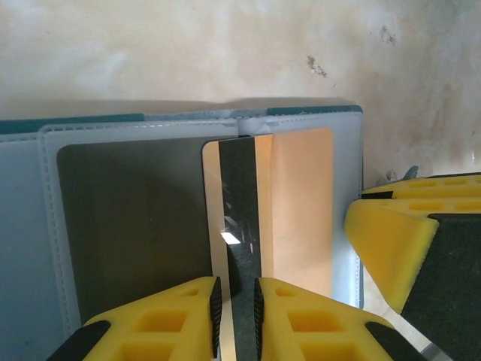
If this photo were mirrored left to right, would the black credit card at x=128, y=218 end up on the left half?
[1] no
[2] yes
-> 1
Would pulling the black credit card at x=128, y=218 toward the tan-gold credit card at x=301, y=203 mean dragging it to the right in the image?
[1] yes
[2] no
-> 1
